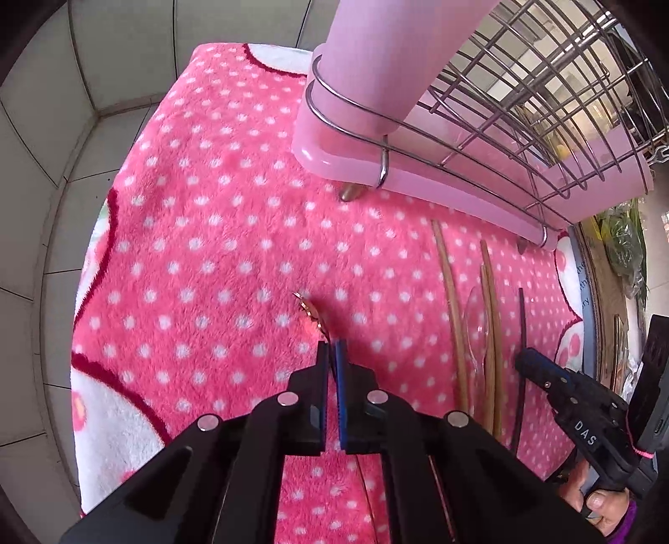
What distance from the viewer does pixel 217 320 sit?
11.7 centimetres

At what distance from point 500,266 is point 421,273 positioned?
0.305ft

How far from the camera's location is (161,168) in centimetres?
12.1

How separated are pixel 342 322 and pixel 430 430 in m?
0.078

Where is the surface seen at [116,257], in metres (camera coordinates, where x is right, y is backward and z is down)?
(-0.116, -0.102, -0.014)

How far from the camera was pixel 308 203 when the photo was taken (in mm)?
152

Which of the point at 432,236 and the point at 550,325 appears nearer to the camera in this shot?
the point at 432,236

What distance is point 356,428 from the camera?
0.230 feet

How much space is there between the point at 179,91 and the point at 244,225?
0.135 metres

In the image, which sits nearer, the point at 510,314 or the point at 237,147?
the point at 237,147

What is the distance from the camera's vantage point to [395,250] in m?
0.159

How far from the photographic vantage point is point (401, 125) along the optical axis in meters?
0.110

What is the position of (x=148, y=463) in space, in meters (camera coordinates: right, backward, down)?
(-0.051, -0.044, 0.049)

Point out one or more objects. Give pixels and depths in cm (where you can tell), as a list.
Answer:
- pink tray (335,155): 12.5 cm
- rack (460,138)

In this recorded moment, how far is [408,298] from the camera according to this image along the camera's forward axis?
0.503ft

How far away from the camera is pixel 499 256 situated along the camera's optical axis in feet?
0.632

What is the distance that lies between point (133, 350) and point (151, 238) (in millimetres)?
60

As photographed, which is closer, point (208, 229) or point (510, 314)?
point (208, 229)
